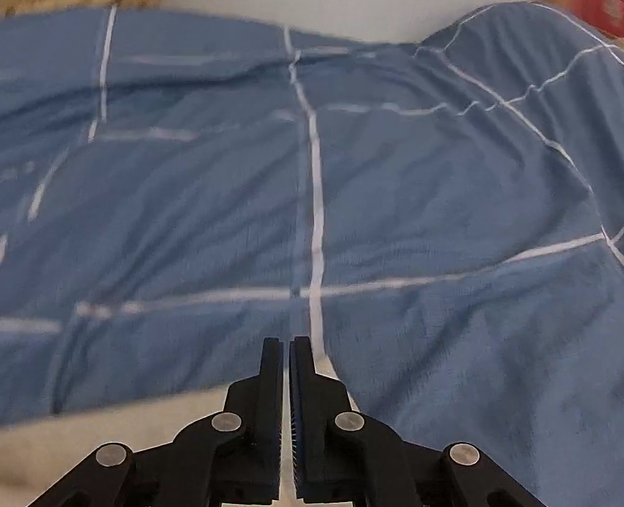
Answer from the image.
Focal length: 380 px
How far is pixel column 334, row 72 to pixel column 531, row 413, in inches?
23.2 inches
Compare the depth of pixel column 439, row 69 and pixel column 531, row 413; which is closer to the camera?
Pixel column 531, row 413
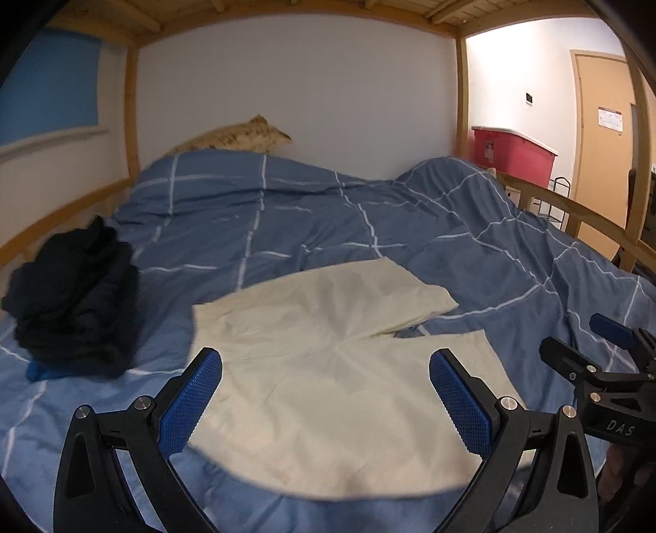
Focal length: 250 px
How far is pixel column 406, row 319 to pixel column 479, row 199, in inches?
28.2 inches
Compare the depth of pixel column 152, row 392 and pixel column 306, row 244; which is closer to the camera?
Pixel column 152, row 392
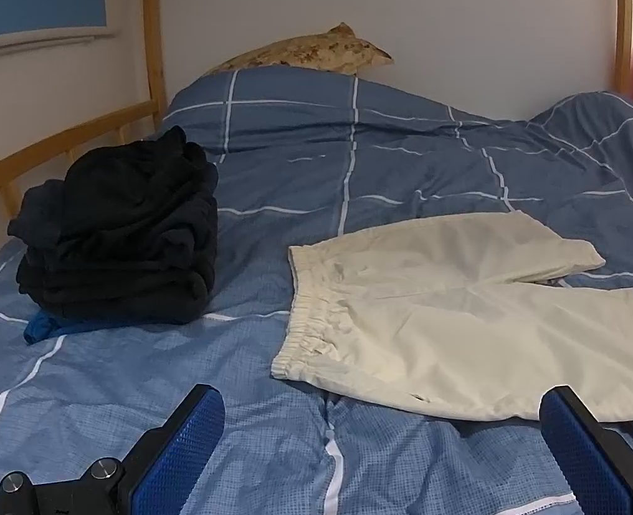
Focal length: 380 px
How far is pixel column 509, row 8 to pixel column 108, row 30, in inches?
57.3 inches
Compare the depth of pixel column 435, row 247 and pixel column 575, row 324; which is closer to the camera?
Pixel column 575, row 324
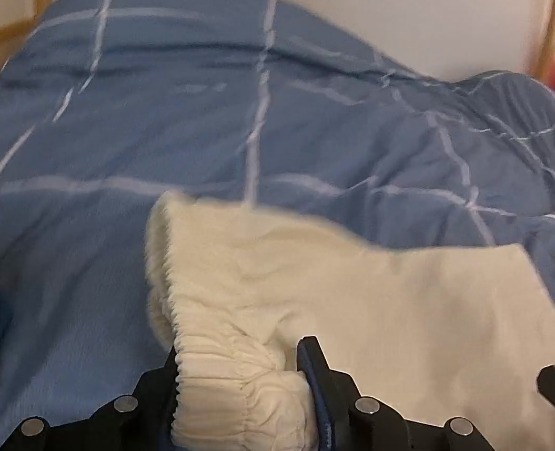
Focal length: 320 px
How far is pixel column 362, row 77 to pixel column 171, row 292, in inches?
28.6 inches
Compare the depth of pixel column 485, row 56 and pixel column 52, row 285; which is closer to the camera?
Pixel column 52, row 285
